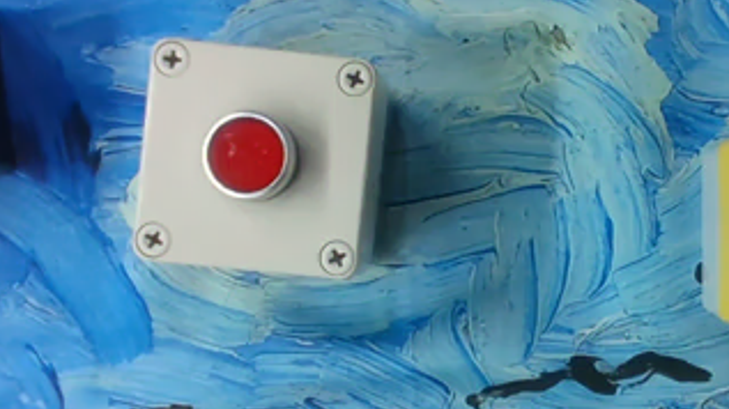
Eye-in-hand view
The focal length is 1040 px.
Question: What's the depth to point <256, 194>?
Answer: 336mm from the camera.

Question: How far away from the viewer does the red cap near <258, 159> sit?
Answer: Looks like 336mm.

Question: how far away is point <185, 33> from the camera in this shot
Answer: It's 436mm away.

